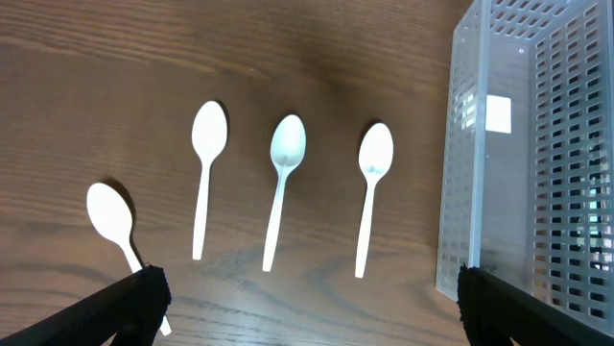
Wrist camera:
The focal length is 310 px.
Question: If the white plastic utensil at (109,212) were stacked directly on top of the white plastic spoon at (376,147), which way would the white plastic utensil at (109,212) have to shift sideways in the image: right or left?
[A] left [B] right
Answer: [B]

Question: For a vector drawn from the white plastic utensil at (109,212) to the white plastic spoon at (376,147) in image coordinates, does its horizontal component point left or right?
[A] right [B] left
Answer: [A]

